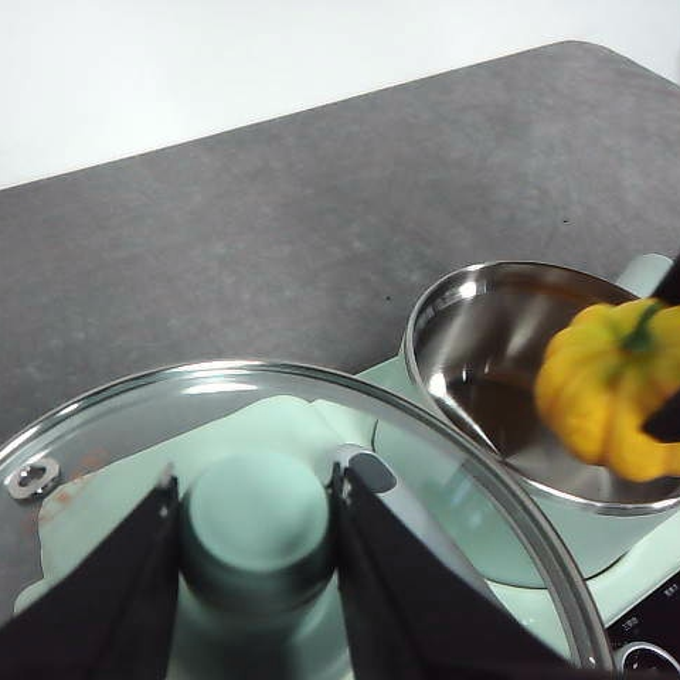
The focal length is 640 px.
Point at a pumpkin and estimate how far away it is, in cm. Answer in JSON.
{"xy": [622, 357], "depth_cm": 26.0}
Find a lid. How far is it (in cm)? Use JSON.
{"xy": [40, 503], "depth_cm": 16.8}
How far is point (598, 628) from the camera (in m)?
0.141
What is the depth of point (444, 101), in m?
0.770
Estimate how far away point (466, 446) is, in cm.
17.3
